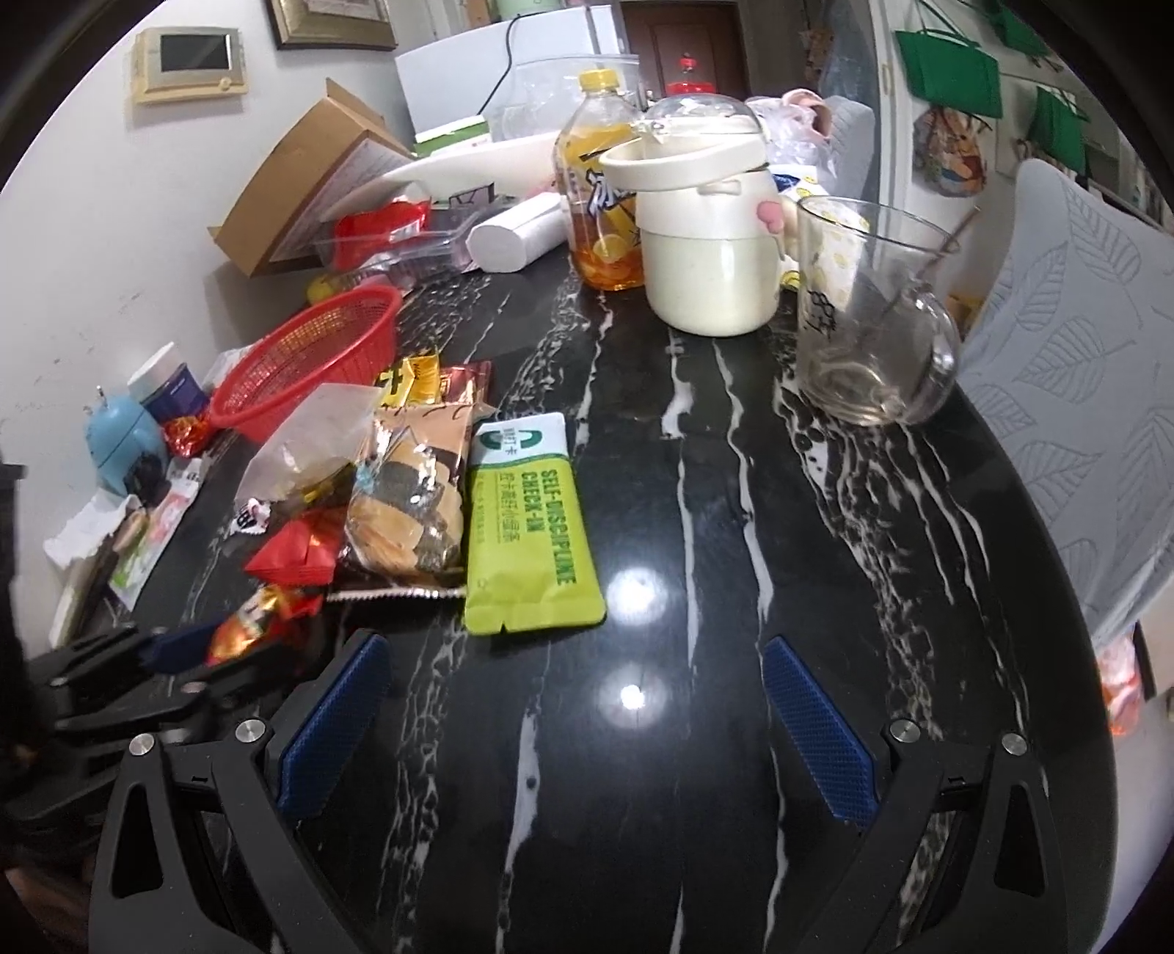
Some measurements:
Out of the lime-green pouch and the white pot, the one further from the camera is the white pot.
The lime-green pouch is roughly 4.9 cm across.
